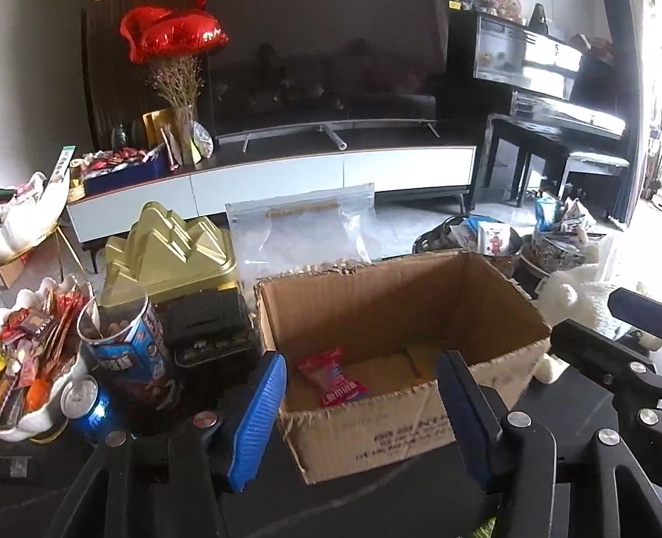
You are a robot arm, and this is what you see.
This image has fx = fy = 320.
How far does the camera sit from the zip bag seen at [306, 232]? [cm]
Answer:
44.3 centimeters.
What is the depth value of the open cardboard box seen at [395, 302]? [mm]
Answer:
347 millimeters.
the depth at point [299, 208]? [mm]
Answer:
423 millimeters.
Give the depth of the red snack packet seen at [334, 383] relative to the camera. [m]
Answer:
0.338 meters.
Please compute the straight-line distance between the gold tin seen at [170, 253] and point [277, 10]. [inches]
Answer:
52.1 inches.
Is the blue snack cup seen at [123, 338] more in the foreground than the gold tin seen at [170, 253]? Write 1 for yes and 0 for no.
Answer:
1
